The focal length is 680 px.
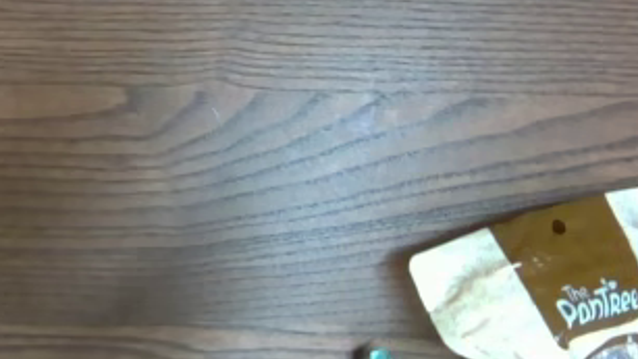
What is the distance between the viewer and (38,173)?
32.6 centimetres

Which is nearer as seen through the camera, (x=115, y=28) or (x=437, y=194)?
(x=115, y=28)

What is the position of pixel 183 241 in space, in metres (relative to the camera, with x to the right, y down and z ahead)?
(-0.070, 0.032, 0.339)

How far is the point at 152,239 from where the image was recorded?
336 millimetres

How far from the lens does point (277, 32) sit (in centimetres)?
35.2

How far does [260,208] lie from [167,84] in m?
0.080

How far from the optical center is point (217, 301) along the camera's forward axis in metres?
0.342

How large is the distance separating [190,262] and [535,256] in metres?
0.166

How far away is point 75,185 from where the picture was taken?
329 millimetres

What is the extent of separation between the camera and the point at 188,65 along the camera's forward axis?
342 millimetres

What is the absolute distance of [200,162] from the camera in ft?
1.122

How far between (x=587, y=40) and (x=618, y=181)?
0.076 meters

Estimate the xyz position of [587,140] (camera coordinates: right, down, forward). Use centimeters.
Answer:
(13.8, -2.0, 38.3)

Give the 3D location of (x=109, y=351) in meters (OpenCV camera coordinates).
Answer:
(-0.107, 0.088, 0.330)

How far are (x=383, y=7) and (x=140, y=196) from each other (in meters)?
0.159

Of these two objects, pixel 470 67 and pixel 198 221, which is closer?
pixel 198 221

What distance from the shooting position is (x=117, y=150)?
0.334 metres

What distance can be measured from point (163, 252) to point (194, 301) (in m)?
0.030

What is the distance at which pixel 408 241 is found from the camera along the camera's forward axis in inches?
14.27

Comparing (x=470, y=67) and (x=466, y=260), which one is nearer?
(x=466, y=260)

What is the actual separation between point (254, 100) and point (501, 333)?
0.162 m
